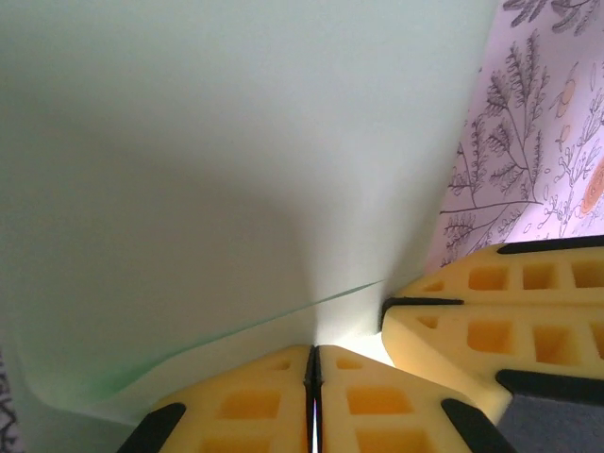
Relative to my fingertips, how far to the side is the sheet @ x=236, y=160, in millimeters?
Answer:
13 mm left
